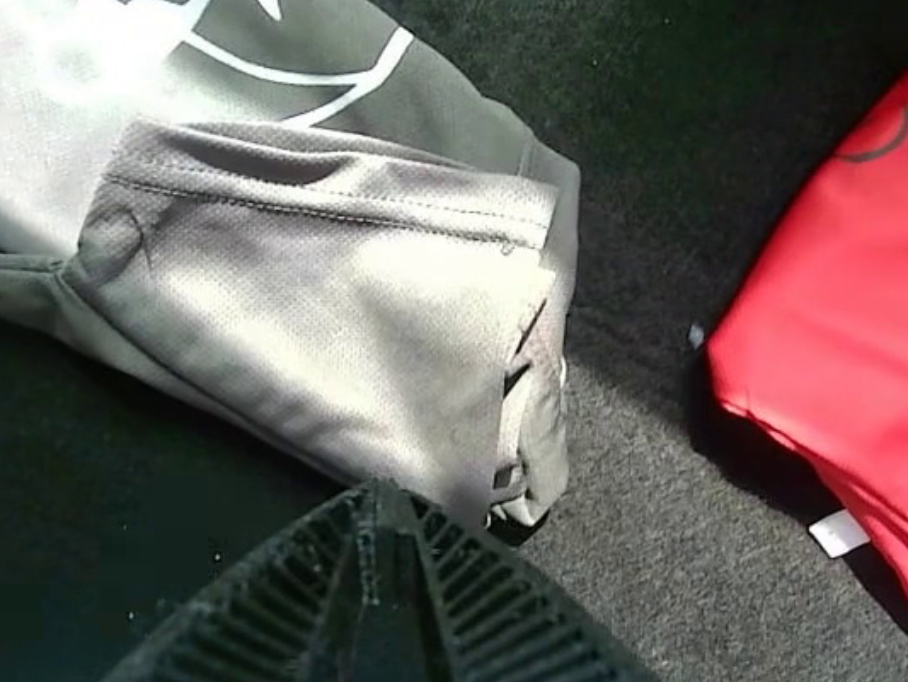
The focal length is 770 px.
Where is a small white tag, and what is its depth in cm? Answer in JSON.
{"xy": [839, 531], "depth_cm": 27.0}
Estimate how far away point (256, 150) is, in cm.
19.9
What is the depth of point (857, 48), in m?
0.263
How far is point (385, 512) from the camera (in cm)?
12.7
